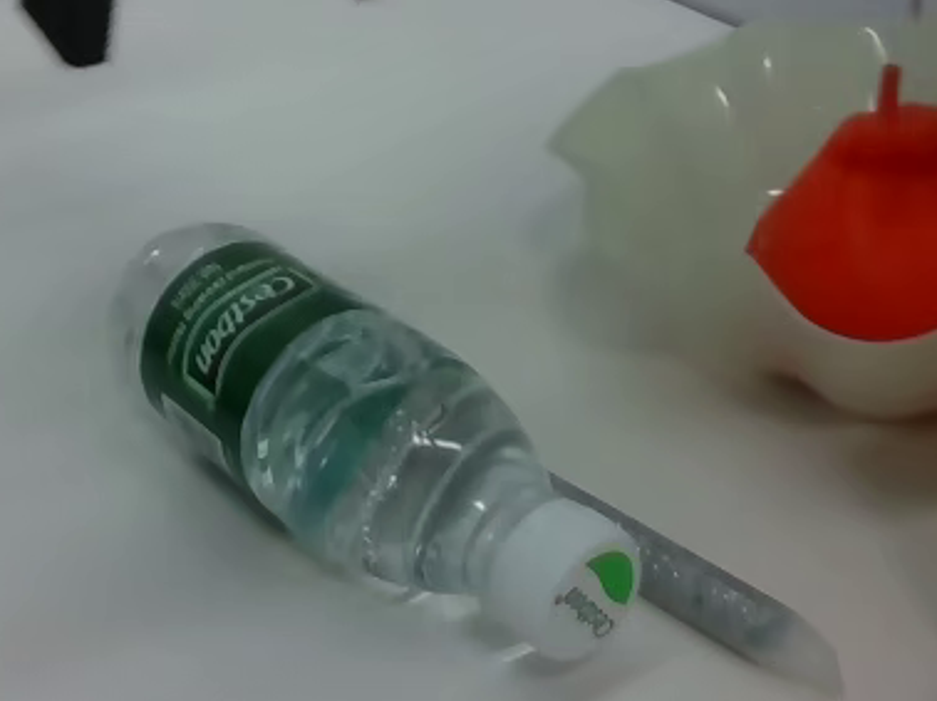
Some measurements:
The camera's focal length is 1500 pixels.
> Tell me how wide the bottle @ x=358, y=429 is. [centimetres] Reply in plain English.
The bottle @ x=358, y=429 is roughly 5.9 cm across.
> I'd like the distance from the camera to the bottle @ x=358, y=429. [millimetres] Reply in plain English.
Looking through the camera, the bottle @ x=358, y=429 is about 354 mm away.
